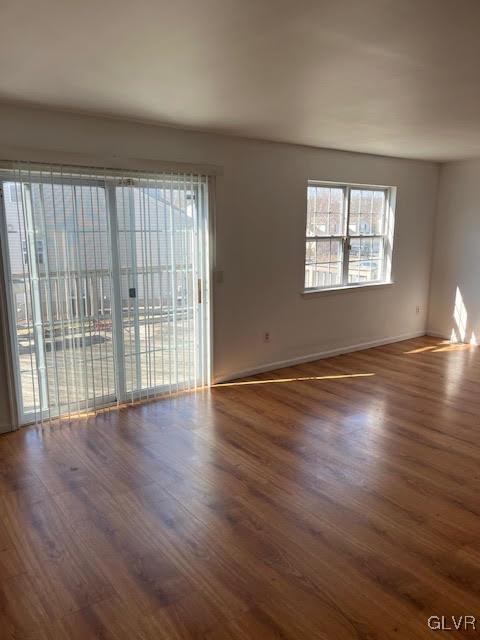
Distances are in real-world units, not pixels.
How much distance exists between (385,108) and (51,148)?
2.40 metres

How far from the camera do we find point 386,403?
427 centimetres

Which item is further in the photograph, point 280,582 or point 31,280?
point 31,280

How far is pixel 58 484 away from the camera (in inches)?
114

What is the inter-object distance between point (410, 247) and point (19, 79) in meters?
5.17

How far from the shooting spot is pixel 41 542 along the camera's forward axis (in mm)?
2369

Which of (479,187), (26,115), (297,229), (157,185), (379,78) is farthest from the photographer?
(479,187)

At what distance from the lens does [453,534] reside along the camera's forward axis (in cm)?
245

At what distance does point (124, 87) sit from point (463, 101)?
2.18 metres

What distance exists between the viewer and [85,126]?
11.7ft

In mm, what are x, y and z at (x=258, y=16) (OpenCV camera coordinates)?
(72, -1185, 1849)

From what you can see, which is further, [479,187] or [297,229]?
[479,187]

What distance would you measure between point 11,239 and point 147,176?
118cm

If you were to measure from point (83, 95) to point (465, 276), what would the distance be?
5321mm

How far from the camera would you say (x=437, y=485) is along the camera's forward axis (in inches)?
114

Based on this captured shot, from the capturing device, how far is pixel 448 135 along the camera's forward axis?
4316 millimetres

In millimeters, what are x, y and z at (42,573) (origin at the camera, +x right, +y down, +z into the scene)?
(-902, 1158, 2162)

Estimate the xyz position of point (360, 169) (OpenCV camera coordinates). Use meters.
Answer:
(1.41, -1.76, 5.55)

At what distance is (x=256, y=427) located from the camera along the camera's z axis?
3.74 m

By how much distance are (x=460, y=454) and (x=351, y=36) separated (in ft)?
8.92

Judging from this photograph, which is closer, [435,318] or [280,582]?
[280,582]

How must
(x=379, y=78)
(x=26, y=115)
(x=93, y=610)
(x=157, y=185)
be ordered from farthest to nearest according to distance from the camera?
(x=157, y=185) > (x=26, y=115) > (x=379, y=78) > (x=93, y=610)

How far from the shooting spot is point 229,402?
425cm
